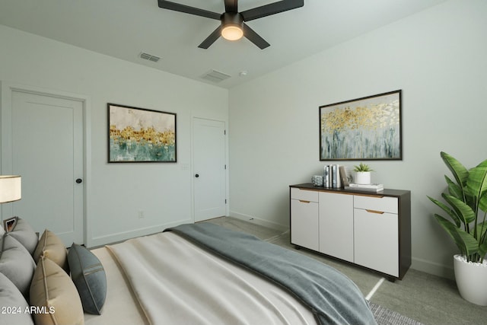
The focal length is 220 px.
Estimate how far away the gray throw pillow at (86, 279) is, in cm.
101.1
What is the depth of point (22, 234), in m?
1.266
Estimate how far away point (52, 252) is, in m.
1.208
